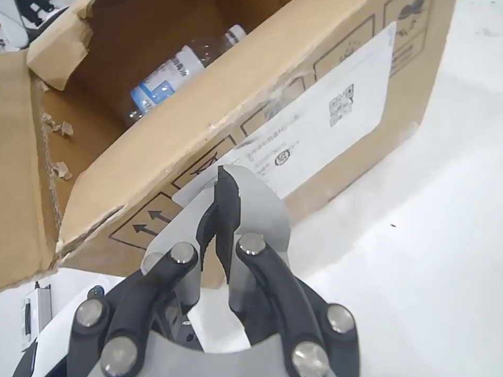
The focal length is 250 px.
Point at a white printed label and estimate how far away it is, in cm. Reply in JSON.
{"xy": [184, 67], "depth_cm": 28.8}
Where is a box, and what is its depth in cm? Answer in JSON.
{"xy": [20, 177], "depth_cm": 15.5}
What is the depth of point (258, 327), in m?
0.080
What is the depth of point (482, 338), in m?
0.146
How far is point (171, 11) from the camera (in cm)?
29.0
